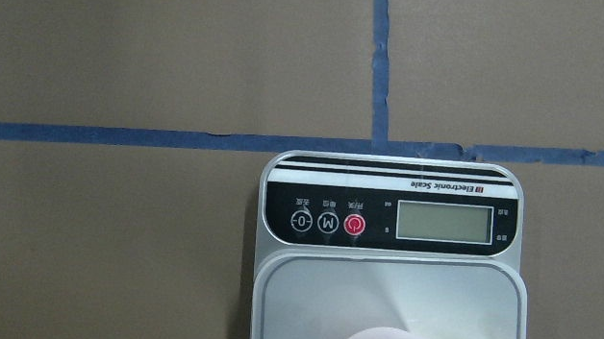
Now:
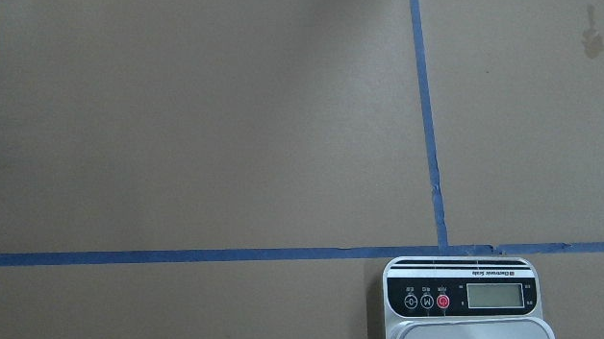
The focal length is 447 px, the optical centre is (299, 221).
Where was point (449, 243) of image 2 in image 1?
[390, 137]
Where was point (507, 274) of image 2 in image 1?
[471, 190]
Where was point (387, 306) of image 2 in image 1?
[261, 225]
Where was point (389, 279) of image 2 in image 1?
[269, 184]
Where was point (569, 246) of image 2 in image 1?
[595, 155]
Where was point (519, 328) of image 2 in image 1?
[471, 277]
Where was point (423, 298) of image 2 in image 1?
[323, 217]
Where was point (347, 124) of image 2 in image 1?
out of view
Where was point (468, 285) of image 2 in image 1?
[401, 203]
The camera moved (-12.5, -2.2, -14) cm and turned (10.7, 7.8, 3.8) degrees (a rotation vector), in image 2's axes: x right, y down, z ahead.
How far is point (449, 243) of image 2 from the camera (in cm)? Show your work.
Match in image 1: (390, 137)
Lens distortion: small
Corrected for the turn = (390, 137) rotated by (-10.7, -7.8, -3.8) degrees = (324, 219)
Disparity in x = 324 − 449 = -125 px
Pixels from centre = 324 − 299 = 25 px
Depth = (focal length × move right − pixels from centre × move ahead) / disparity = (447 × (-12.5) − 25 × (-14)) / (-125) = (-5587.5 − (-350)) / (-125) = -5237.5 / (-125) = 41.9 cm
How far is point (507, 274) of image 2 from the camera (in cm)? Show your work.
Match in image 1: (471, 190)
Lens distortion: small
Corrected for the turn = (471, 190) rotated by (-10.7, -7.8, -3.8) degrees = (405, 264)
Disparity in x = 405 − 507 = -102 px
Pixels from centre = 405 − 299 = 106 px
Depth = (focal length × move right − pixels from centre × move ahead) / disparity = (447 × (-12.5) − 106 × (-14)) / (-102) = (-5587.5 − (-1484)) / (-102) = -4103.5 / (-102) = 40.2 cm
